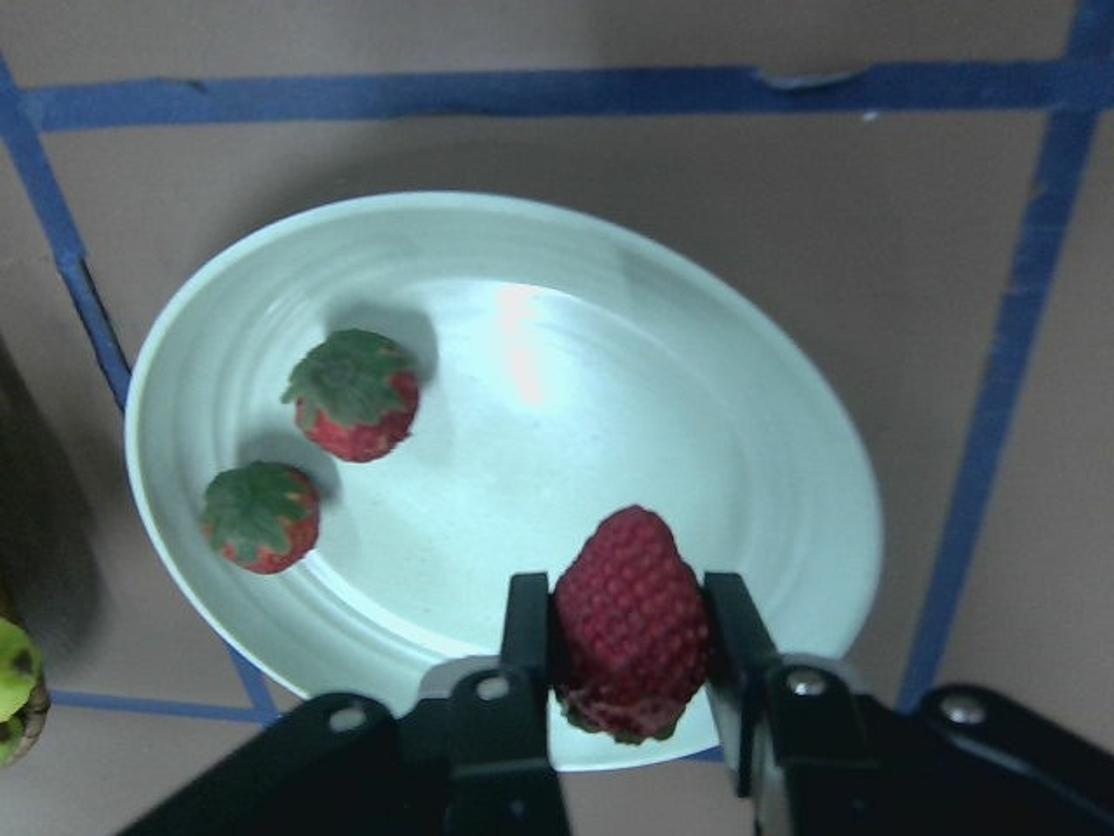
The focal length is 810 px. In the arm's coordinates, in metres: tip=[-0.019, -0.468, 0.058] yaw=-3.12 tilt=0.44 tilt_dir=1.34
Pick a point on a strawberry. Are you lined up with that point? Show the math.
Strawberry: pixel (629, 600)
Spot straight below the gripper: (629, 612)
Offset right in the picture ~ 0.000 m
Offset up in the picture ~ 0.021 m
Picture right, in the arm's axes = (cos(yaw), sin(yaw)) = (cos(-3.12), sin(-3.12)) = (-1.000, -0.022)
Picture up, in the arm's axes = (-sin(yaw), cos(yaw)) = (0.022, -1.000)
Move = offset right * picture right + offset up * picture up = 0.000 * (-1.000, -0.022) + 0.021 * (0.022, -1.000) = (0.000, -0.021) m
Target = tip + move = (-0.019, -0.468) + (0.000, -0.021) = (-0.019, -0.489) m
Length of the move = sqrt(0.000**2 + (-0.021)**2) = 0.021 m
Lined up (within 0.02 m)? 0.021 >= 0.02, so no
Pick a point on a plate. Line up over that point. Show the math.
Plate: pixel (597, 375)
Spot straight below the gripper: (629, 612)
Offset right in the picture ~ -0.013 m
Offset up in the picture ~ 0.011 m
Picture right, in the arm's axes = (cos(yaw), sin(yaw)) = (cos(-3.12), sin(-3.12)) = (-1.000, -0.022)
Picture up, in the arm's axes = (-sin(yaw), cos(yaw)) = (0.022, -1.000)
Move = offset right * picture right + offset up * picture up = -0.013 * (-1.000, -0.022) + 0.011 * (0.022, -1.000) = (0.013, -0.011) m
Target = tip + move = (-0.019, -0.468) + (0.013, -0.011) = (-0.006, -0.479) m
Length of the move = sqrt(0.013**2 + (-0.011)**2) = 0.017 m
Lined up to begin with (within 0.02 m)? 0.017 < 0.02, so yes
